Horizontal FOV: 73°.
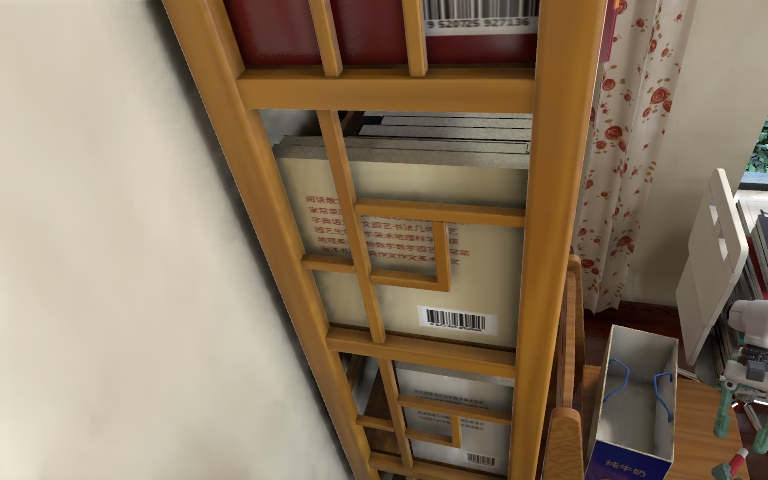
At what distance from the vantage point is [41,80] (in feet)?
0.869

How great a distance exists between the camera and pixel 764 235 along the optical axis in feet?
3.701

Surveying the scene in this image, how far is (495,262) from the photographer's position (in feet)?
1.399

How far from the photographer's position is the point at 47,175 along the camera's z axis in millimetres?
273

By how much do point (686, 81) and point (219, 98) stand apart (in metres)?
1.389

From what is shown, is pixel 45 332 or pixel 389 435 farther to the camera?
pixel 389 435

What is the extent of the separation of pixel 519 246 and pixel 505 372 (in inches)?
5.84

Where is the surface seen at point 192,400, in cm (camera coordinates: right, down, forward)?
(-15.1, 12.6, 40.9)

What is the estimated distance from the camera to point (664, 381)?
4.029 feet

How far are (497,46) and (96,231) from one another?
25.9 centimetres

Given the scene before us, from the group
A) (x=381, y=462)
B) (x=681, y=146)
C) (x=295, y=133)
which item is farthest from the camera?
(x=681, y=146)

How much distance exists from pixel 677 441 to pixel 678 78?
2.978 feet

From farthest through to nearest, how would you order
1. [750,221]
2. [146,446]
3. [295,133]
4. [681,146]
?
[681,146], [750,221], [295,133], [146,446]

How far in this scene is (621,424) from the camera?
125.4 cm

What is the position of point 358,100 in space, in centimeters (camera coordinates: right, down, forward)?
(-1.6, -8.8, 33.0)

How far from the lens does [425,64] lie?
0.308 m

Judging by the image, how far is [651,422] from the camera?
1.248 m

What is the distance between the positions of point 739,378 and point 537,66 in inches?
34.74

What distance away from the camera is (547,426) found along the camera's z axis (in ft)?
5.437

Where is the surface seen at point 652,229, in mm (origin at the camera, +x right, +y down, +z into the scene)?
(880, -34, 1707)

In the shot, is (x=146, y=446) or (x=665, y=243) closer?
(x=146, y=446)

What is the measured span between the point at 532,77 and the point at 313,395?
484 millimetres
